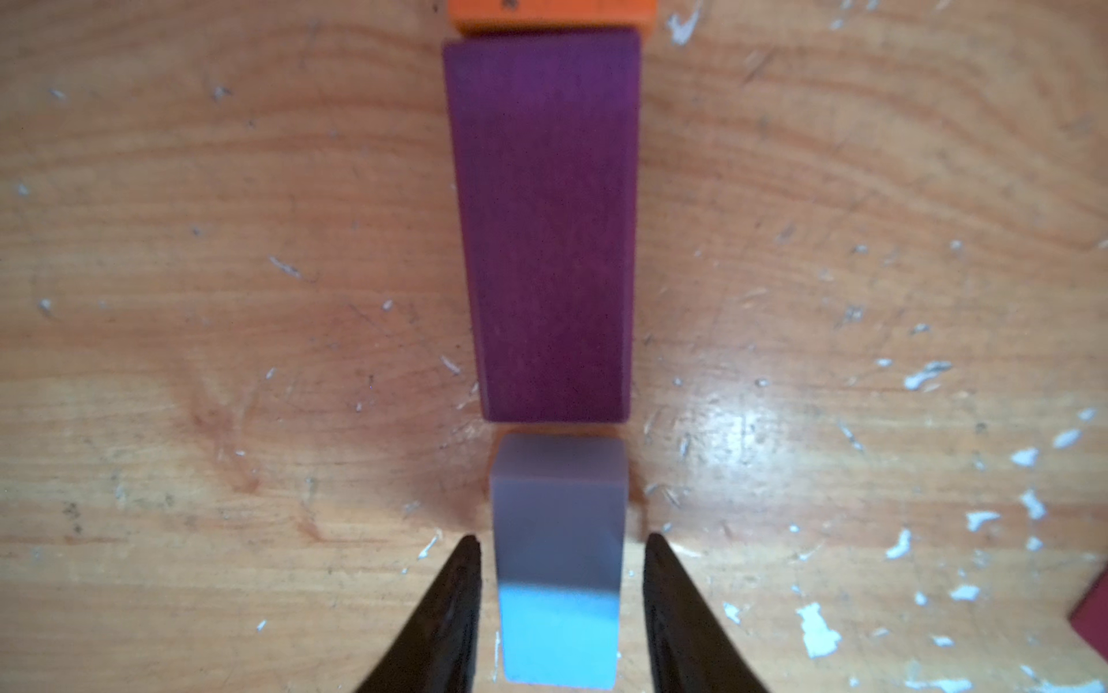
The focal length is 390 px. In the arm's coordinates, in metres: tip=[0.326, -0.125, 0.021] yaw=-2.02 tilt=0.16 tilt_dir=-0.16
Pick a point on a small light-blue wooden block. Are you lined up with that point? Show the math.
Small light-blue wooden block: at (557, 510)
Going straight down, the gripper lands at: (561, 554)
Offset right in the image ≈ -0.001 m
Offset up in the image ≈ 0.021 m
Image right, in the arm's axes = (cos(yaw), sin(yaw)) = (cos(-2.02), sin(-2.02)) = (-0.434, -0.901)
Image up, in the arm's axes = (-sin(yaw), cos(yaw)) = (0.901, -0.434)
Move = offset right * image right + offset up * image up = -0.001 * (-0.434, -0.901) + 0.021 * (0.901, -0.434) = (0.019, -0.008) m
Goal = tip + move = (0.326, -0.125) + (0.019, -0.008) = (0.345, -0.133) m
Distance to move = sqrt(0.019^2 + (-0.008)^2) = 0.021 m
Lined up (within 0.02 m)? 0.021 >= 0.02, so no
